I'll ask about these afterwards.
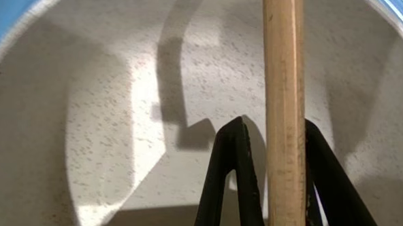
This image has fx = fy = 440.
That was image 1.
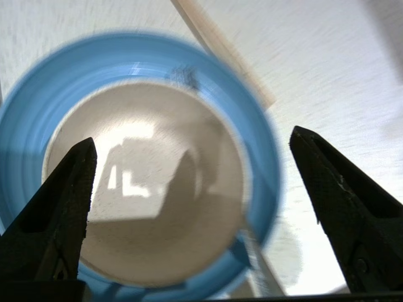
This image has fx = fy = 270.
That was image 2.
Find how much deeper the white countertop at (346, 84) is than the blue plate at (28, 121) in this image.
0.139 m
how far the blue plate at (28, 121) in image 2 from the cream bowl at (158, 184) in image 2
0.096 m
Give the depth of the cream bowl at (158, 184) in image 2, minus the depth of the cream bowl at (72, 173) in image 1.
0.053 m
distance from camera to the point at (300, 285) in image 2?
0.219 m
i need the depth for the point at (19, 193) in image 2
0.154 m
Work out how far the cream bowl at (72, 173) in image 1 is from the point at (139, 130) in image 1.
0.024 m
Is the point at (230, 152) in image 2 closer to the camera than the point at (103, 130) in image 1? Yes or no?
no
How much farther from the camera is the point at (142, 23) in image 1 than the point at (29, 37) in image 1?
0.027 m
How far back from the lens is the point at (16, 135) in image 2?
0.158 m
